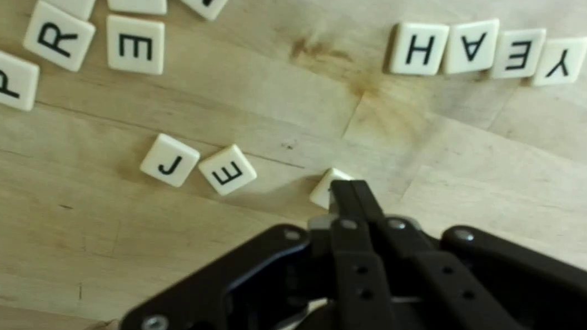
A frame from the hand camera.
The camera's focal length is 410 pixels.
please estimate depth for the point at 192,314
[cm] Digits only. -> 9
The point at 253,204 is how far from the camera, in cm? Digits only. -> 19
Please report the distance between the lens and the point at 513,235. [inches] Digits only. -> 9
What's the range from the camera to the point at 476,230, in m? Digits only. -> 0.12
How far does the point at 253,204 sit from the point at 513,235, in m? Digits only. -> 0.14
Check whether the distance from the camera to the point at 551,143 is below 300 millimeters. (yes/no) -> yes
